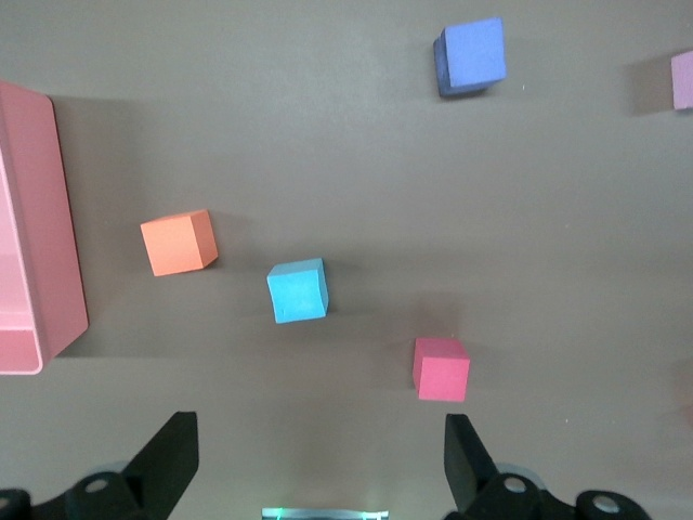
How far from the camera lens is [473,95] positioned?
1.617ft

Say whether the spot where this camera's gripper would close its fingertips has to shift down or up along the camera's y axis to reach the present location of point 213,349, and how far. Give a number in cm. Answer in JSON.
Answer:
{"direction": "down", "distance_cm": 5.5}

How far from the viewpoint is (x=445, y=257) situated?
54.3 cm

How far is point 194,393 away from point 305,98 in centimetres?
42.9

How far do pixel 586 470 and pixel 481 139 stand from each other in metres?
0.52

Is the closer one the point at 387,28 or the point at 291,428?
the point at 387,28

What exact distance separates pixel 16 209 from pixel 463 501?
502 mm

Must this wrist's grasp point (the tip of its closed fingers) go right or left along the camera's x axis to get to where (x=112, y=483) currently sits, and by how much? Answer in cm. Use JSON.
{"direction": "left", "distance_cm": 4.9}

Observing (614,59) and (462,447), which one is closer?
(462,447)

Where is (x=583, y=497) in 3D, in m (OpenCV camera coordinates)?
(0.056, 0.056, 0.100)

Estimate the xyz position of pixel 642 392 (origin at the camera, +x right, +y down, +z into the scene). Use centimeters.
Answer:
(41.6, 18.2, 59.1)

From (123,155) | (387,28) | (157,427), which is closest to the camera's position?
(387,28)

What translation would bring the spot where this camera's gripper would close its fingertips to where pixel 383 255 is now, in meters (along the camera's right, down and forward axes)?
(0.054, -0.075, 0.379)

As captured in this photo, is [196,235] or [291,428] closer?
[196,235]

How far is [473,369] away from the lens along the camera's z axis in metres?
0.58

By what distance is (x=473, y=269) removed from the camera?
0.55 meters

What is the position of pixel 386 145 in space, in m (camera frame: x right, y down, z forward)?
(0.044, -0.144, 0.508)

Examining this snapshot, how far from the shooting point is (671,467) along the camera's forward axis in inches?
24.51

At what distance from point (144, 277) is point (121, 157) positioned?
0.507 ft

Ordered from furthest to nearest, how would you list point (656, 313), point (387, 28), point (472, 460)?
1. point (656, 313)
2. point (387, 28)
3. point (472, 460)

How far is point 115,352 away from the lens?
0.58m

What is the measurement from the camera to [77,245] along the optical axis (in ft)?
1.78

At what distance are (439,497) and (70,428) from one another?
561mm

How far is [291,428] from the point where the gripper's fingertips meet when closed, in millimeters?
485

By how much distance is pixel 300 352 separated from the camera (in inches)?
22.77

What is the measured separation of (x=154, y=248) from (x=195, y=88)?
0.640 feet

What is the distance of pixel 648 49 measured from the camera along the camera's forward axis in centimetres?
47.9
